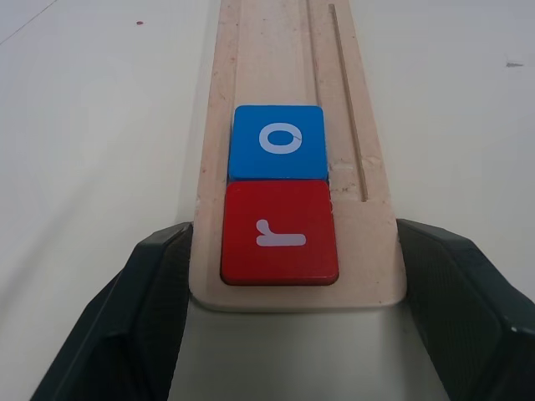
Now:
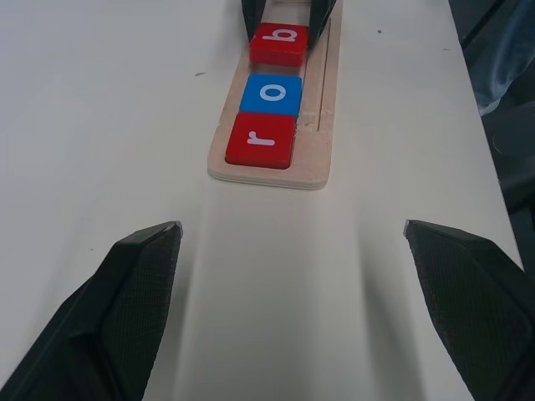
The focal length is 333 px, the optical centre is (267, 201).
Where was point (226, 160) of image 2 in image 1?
[225, 279]
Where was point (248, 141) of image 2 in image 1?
[259, 241]
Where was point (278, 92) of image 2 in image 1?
[290, 136]
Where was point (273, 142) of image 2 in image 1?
[304, 239]
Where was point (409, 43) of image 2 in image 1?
[449, 32]
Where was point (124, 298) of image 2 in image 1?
on the gripper
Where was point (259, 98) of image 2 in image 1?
[260, 150]
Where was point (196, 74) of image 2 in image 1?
[148, 109]
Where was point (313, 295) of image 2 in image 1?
out of view
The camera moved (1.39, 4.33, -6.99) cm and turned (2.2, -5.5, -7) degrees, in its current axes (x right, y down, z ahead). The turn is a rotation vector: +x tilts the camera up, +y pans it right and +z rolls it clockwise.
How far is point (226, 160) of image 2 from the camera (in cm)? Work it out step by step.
Match in image 1: (225, 279)
Lens distortion: small
Without the rotation = (225, 279) rotated by (-2.2, 5.5, 7) degrees = (247, 288)
Parallax in y = 288 − 160 = 128 px
Pixels from centre = 288 − 201 = 87 px
Depth = (focal length × move down − pixels from centre × move ahead) ÷ parallax = (333 × 4.33 − 87 × (-6.99)) ÷ 128 = (1441.89 − (-608.13)) ÷ 128 = 2050.02 ÷ 128 = 16.0 cm
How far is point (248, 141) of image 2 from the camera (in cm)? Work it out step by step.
Match in image 1: (259, 241)
Lens distortion: small
Without the rotation = (259, 241) rotated by (-2.2, 5.5, 7) degrees = (285, 255)
Parallax in y = 255 − 141 = 114 px
Pixels from centre = 255 − 201 = 54 px
Depth = (focal length × move down − pixels from centre × move ahead) ÷ parallax = (333 × 4.33 − 54 × (-6.99)) ÷ 114 = (1441.89 − (-377.46)) ÷ 114 = 1819.35 ÷ 114 = 16.0 cm
